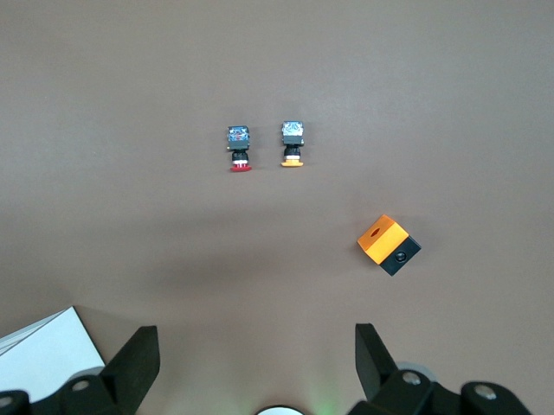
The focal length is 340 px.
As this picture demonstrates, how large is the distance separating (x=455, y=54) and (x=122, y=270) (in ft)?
2.41

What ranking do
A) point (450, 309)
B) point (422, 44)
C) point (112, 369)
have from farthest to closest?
point (450, 309) > point (422, 44) > point (112, 369)

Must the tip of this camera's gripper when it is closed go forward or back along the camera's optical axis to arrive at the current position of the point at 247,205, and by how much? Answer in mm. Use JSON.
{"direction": "forward", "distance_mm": 468}

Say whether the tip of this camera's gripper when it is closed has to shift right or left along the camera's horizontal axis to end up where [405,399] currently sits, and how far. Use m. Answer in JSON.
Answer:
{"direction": "right", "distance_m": 0.047}

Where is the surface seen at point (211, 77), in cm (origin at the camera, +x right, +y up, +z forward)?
(-12.0, 23.4, 59.4)

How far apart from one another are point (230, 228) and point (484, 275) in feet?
1.62

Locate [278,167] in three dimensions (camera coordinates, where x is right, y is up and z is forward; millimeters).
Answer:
(-1, 76, 617)

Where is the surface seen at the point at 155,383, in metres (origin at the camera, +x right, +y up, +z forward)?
(-0.262, -0.370, 0.703)

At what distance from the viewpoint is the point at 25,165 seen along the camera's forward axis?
63.5 cm

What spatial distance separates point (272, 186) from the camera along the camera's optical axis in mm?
624

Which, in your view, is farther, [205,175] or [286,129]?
[205,175]

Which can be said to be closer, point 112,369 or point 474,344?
point 112,369

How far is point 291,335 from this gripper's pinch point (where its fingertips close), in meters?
0.55

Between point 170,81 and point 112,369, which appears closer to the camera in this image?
point 112,369

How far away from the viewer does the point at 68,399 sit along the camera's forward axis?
3.86 inches

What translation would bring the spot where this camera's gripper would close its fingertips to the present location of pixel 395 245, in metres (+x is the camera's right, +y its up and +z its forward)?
(0.204, -0.001, 0.393)

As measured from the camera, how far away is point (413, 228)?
0.63 m

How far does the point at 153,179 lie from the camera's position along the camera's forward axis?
2.066ft

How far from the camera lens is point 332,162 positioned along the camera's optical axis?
0.61m

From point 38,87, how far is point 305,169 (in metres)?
0.51

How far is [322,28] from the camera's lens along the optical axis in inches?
22.54

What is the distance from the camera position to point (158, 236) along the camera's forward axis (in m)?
0.65

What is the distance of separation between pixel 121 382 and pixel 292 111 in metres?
0.54

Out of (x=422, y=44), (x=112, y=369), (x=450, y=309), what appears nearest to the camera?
(x=112, y=369)

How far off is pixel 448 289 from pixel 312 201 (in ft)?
1.03

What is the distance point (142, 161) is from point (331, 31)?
41.2cm

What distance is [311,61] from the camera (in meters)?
0.58
